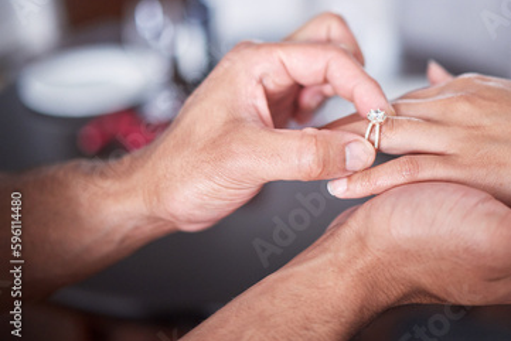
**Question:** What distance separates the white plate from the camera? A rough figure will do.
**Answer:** 1.2 m

